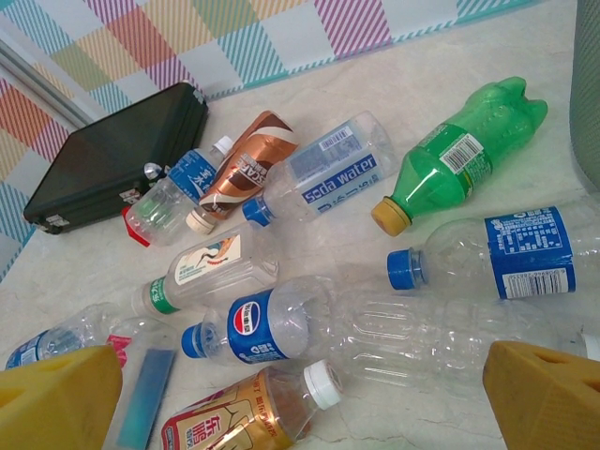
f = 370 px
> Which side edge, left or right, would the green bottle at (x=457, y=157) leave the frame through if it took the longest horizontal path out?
Left.
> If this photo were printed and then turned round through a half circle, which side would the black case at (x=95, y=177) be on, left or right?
Right.
